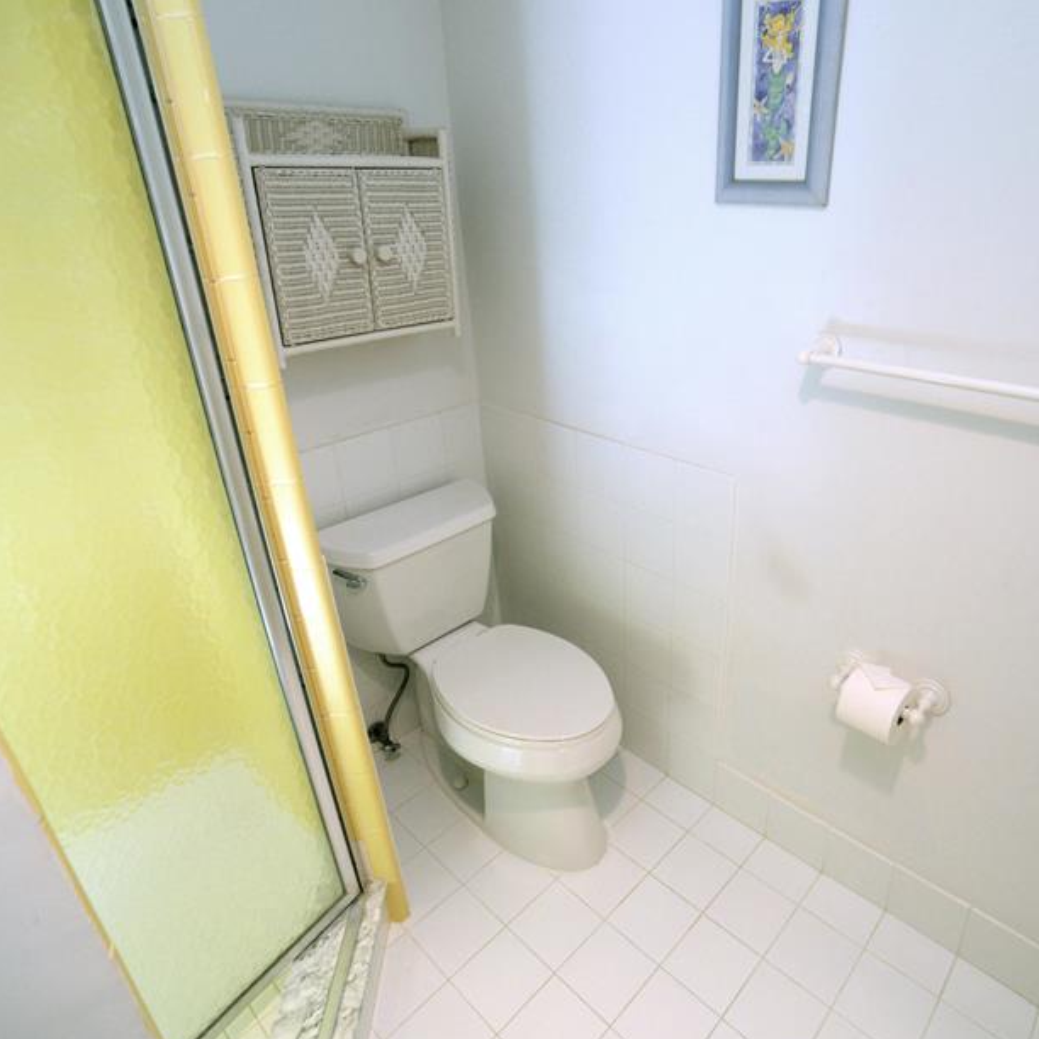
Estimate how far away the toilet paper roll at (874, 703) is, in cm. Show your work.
Edge pixels: (836, 686), (905, 717)
Real size: about 14.2 cm
Apparent size = sqrt((905 - 836)^2 + (717 - 686)^2) = 76 px
Focal length: about 680 px
Distance = focal length * real size / apparent size = 680 * 14.2 / 76 = 127.1 cm
